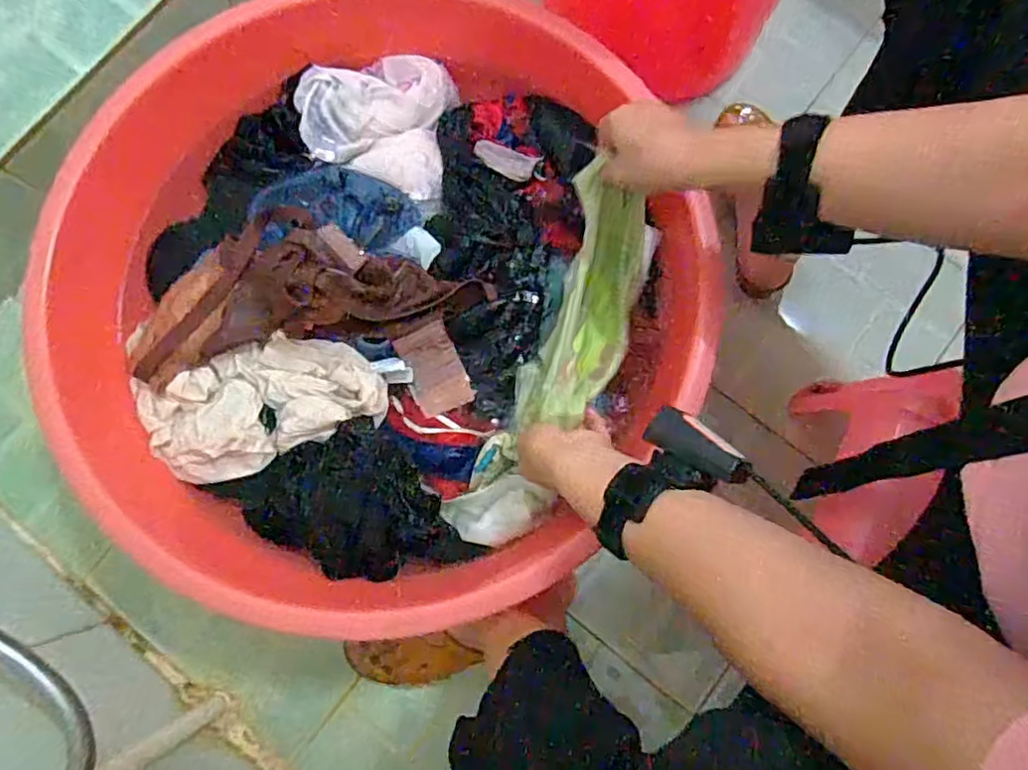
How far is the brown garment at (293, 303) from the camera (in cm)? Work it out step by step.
Endpoints: (127, 353), (467, 379)
Physical span ≈ 30.6 cm
Span in pixels = √((467 - 127)² + (379 - 353)²) = 341 px
Focal length ≈ 630 px
Distance = focal length · physical span / span in pixels = 630 · 30.6 / 341 = 56.5 cm
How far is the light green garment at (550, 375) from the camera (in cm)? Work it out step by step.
Endpoints: (630, 192), (487, 547)
Physical span ≈ 34.0 cm
Span in pixels = √((630 - 487)² + (547 - 192)²) = 383 px
Distance = focal length · physical span / span in pixels = 630 · 34.0 / 383 = 55.9 cm
